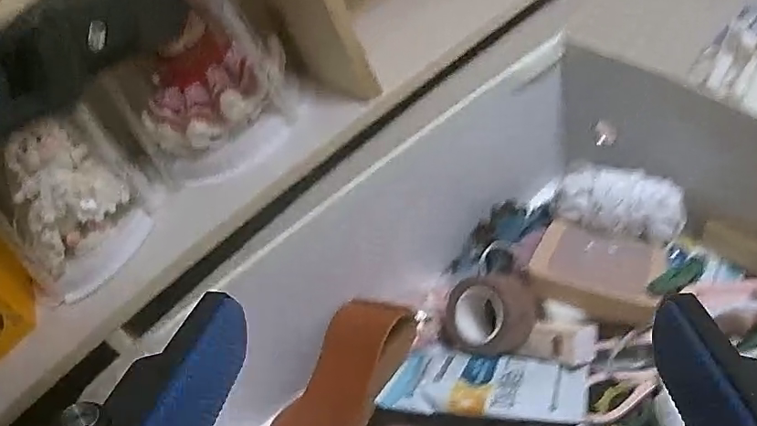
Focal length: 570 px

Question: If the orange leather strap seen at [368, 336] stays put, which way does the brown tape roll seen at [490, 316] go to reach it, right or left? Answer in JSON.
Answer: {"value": "left"}

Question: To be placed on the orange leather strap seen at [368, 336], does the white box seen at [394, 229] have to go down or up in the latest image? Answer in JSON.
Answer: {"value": "down"}

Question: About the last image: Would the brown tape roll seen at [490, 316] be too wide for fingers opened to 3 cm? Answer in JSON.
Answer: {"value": true}

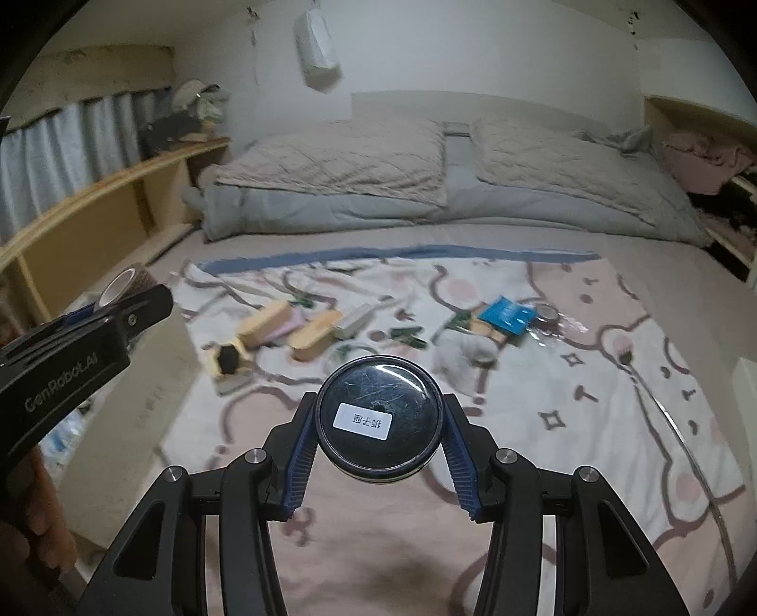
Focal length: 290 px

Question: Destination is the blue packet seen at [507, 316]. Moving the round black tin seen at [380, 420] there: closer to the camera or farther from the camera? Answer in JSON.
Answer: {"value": "farther"}

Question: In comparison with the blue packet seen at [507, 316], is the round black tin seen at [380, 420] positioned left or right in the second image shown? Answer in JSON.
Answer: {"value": "left"}

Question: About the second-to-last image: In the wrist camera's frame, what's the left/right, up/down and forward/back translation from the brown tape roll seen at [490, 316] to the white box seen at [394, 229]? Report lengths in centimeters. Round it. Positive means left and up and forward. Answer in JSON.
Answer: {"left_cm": 5, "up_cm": 5, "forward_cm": 2}

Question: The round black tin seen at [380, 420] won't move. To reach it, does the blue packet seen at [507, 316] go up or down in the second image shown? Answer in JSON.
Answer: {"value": "down"}

